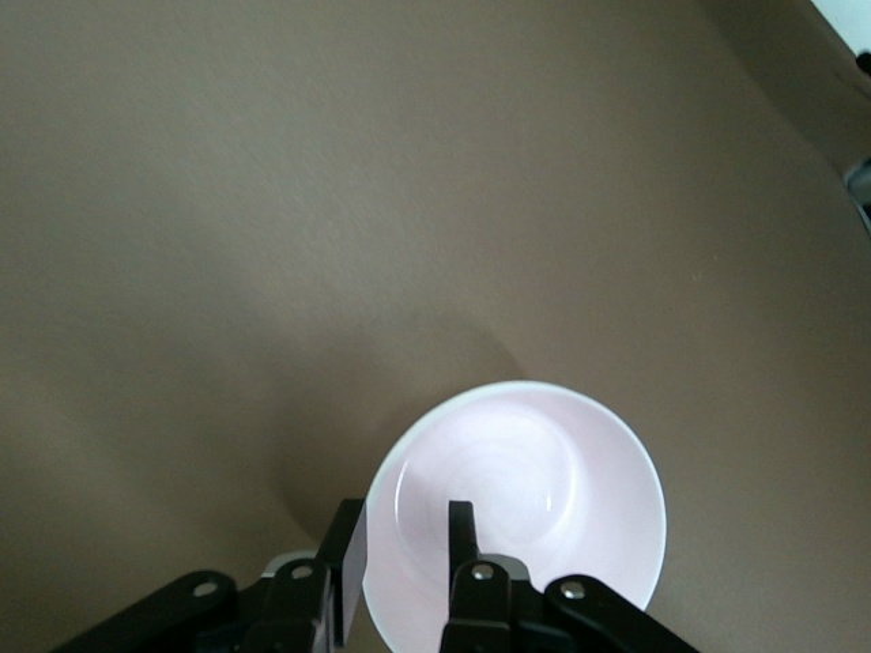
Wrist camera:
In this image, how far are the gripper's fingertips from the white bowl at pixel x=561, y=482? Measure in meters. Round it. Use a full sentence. The white bowl at pixel x=561, y=482 sits 0.09 meters from the gripper's fingertips.
